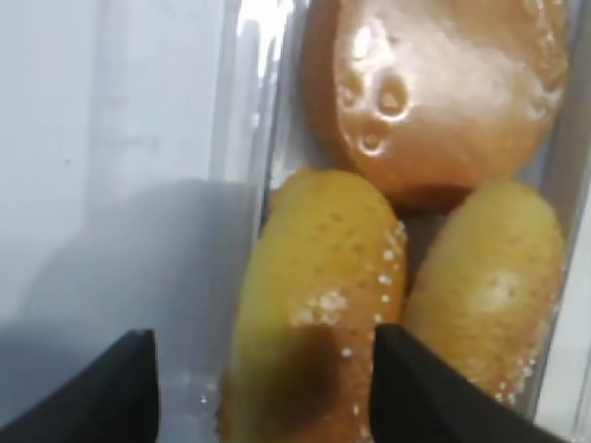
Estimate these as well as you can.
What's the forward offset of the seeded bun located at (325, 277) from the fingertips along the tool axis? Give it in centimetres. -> 1.2 centimetres
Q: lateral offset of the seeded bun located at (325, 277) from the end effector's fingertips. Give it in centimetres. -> right: 1.3 centimetres
